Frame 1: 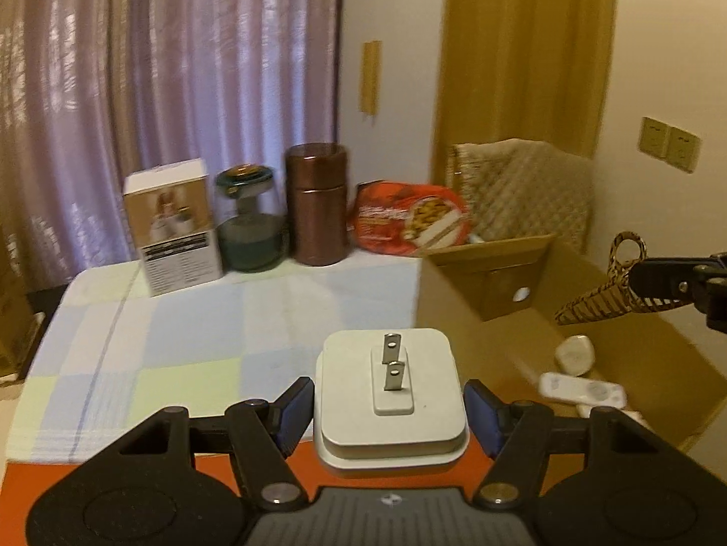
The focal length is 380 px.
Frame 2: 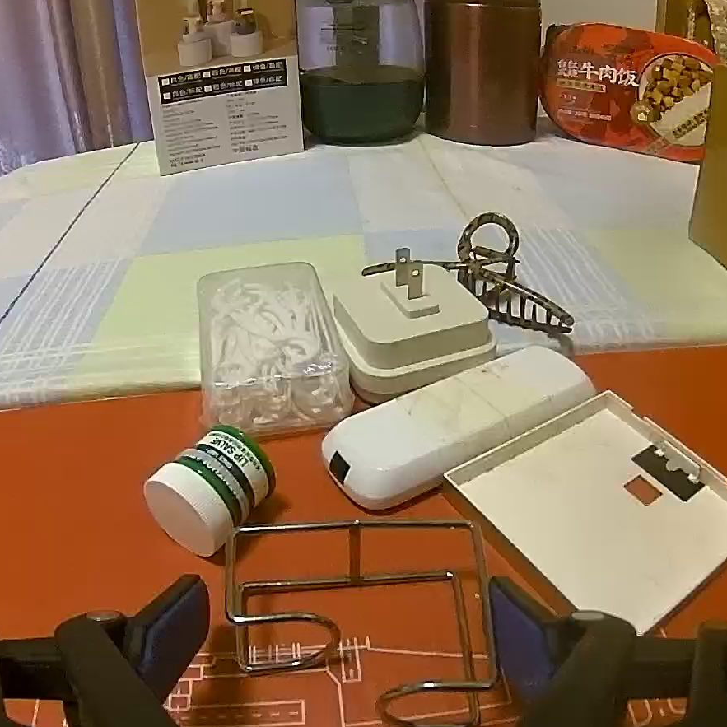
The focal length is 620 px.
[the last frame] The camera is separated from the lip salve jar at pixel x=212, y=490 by 0.180 m.
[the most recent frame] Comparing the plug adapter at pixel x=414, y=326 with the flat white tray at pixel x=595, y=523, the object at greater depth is the plug adapter.
